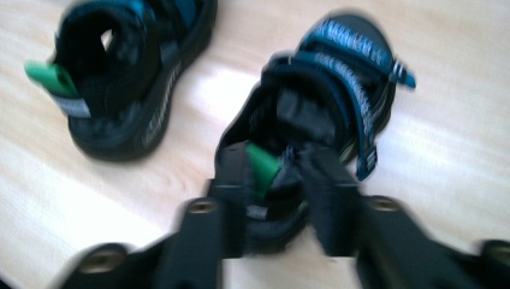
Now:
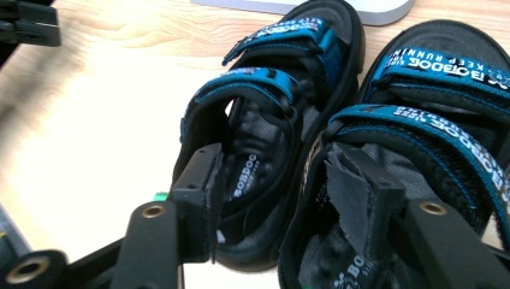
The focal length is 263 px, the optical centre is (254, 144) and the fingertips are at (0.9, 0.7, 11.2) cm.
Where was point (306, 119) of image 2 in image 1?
[165, 47]
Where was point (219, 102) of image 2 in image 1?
[89, 21]
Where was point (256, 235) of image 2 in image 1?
[117, 127]
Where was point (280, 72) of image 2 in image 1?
[137, 1]
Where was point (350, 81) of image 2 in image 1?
[205, 27]
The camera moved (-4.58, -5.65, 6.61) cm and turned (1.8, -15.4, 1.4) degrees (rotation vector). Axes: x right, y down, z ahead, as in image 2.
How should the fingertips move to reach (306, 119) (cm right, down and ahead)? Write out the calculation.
Same point in image 1: (165, 47)
Lens distortion: small
Without the rotation = (165, 47) rotated by (-1.8, 15.4, -1.4) degrees = (237, 62)
Shift in x = 237 − 306 = -69 px
Pixels from centre = 237 − 254 = -17 px
Depth = (focal length × move right − pixels from centre × move ahead) ÷ shift = (263 × (-4.58) − (-17) × 6.61) ÷ (-69) = (-1204.54 − (-112.37)) ÷ (-69) = -1092.17 ÷ (-69) = 15.8 cm
Right of the camera = (x − centre x) × depth ÷ focal length = (306 − 254) × 15.8 ÷ 263 = 3.1 cm
Down from the camera = (y − centre y) × depth ÷ focal length = (119 − 144) × 15.8 ÷ 263 = -1.5 cm
Offset = (right, down, depth) − fingertips = (3.1, -1.5, 15.8) − (0.9, 0.7, 11.2) = (2.2, -2.2, 4.6) cm
Would the fingertips close on that exact spot? no
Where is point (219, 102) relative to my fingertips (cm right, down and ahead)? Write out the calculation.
Same point in image 1: (89, 21)
Lens distortion: small
Without the rotation = (89, 21) rotated by (-1.8, 15.4, -1.4) degrees = (174, 47)
Shift in y = 47 − 102 = -55 px
Pixels from centre = 47 − 144 = -97 px
Depth = (focal length × move down − pixels from centre × move ahead) ÷ shift = (263 × (-5.65) − (-97) × 6.61) ÷ (-55) = (-1485.95 − (-641.17)) ÷ (-55) = -844.78 ÷ (-55) = 15.4 cm
Right of the camera = (x − centre x) × depth ÷ focal length = (219 − 254) × 15.4 ÷ 263 = -2.0 cm
Down from the camera = (y − centre y) × depth ÷ focal length = (102 − 144) × 15.4 ÷ 263 = -2.5 cm
Offset = (right, down, depth) − fingertips = (-2.0, -2.5, 15.4) − (0.9, 0.7, 11.2) = (-2.9, -3.2, 4.2) cm
Would the fingertips close on that exact spot? no
